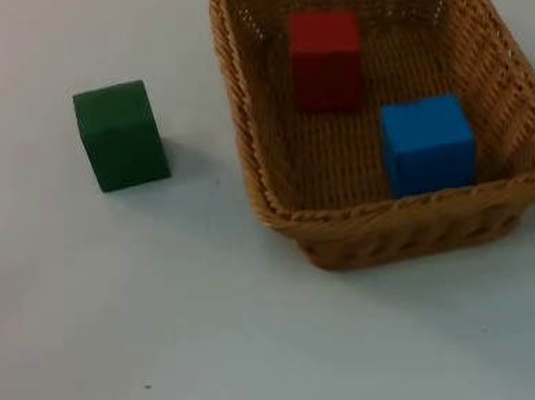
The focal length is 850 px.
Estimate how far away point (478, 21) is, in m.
0.611
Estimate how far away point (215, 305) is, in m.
0.523
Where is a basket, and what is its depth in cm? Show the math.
Position in the image: (406, 230)
Edge pixels: (234, 131), (532, 68)
Size in the image = sqrt((532 - 234)^2 + (131 - 68)^2) = 305 px
Actual size: about 19.7 cm
Distance from the camera = focal length * actual size / size in the image = 850 * 19.7 / 305 = 54.9 cm
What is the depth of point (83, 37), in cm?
72.3
